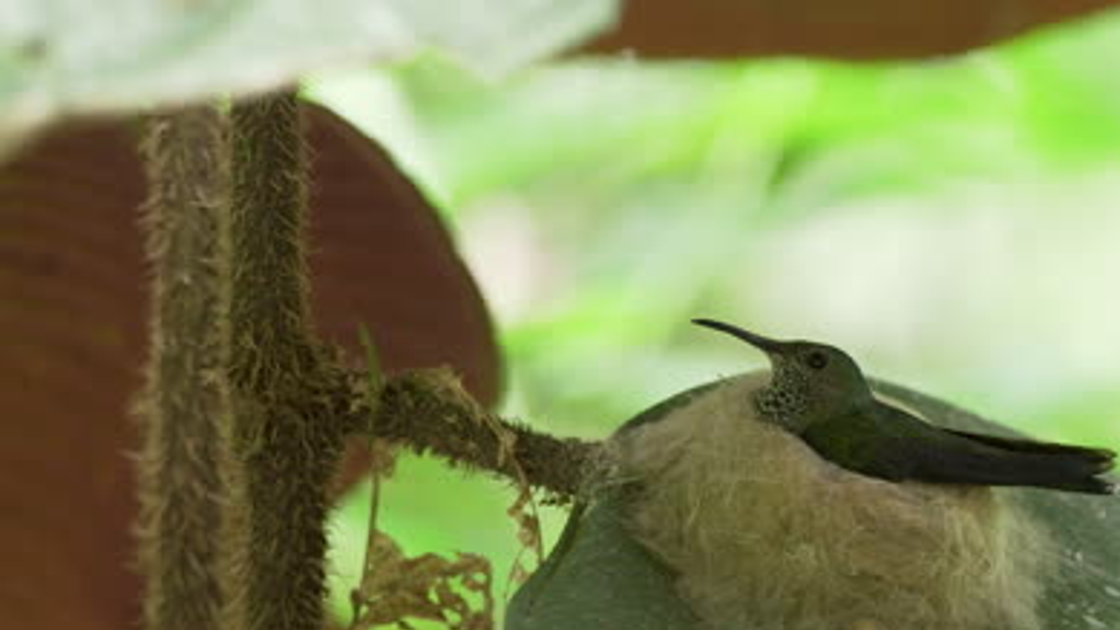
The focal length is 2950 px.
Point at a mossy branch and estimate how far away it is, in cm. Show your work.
Pixel: (470, 432)
Edge pixels: (358, 381), (585, 473)
Size in the image = √((585 − 358)² + (473 − 381)²) = 245 px
True size ≈ 5.4 cm
Distance from the camera = focal length × true size / size in the image = 2950 × 5.4 / 245 = 65.0 cm
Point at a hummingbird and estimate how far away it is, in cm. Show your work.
Pixel: (896, 432)
Edge pixels: (695, 323), (1115, 490)
Size in the image = √((1115 − 695)² + (490 − 323)²) = 452 px
True size ≈ 10.4 cm
Distance from the camera = focal length × true size / size in the image = 2950 × 10.4 / 452 = 67.9 cm
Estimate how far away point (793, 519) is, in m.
0.654
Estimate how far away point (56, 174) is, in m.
0.864
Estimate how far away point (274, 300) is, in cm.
65.2
